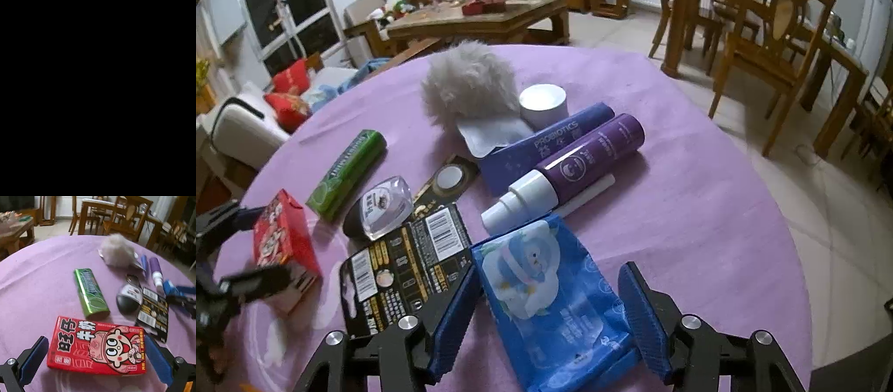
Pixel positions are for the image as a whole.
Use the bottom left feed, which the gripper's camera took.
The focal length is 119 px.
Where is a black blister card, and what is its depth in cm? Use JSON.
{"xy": [154, 314], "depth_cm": 17.1}
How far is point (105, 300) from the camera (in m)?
0.173
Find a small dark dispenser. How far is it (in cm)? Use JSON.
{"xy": [129, 300], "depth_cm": 17.0}
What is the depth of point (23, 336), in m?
0.119
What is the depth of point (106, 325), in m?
0.119
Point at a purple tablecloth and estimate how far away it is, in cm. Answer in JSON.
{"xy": [12, 295], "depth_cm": 14.7}
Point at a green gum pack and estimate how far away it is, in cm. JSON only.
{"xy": [91, 294], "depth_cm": 16.0}
